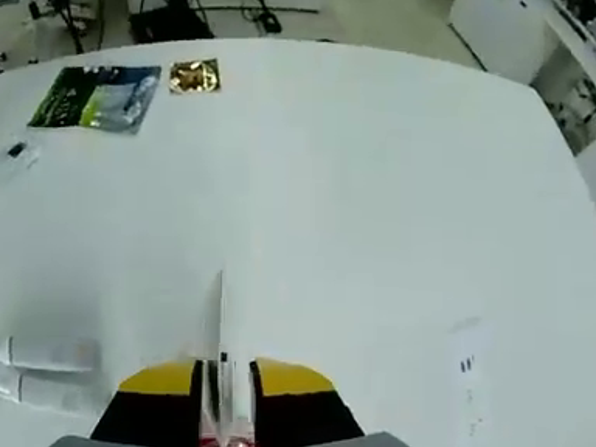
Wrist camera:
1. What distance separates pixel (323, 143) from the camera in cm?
37.3 centimeters
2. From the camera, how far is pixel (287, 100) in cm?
39.0 centimeters
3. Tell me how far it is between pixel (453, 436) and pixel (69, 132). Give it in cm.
55.6 centimeters
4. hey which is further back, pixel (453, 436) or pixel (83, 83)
Pixel (83, 83)
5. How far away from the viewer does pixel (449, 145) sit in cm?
43.4 centimeters
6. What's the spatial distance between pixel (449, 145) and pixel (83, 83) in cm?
51.1 centimeters
